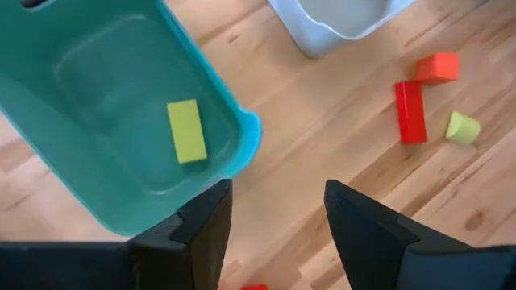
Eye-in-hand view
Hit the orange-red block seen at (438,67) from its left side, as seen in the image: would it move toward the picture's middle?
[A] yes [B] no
[B] no
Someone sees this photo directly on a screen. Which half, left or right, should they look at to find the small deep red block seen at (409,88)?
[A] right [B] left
[A] right
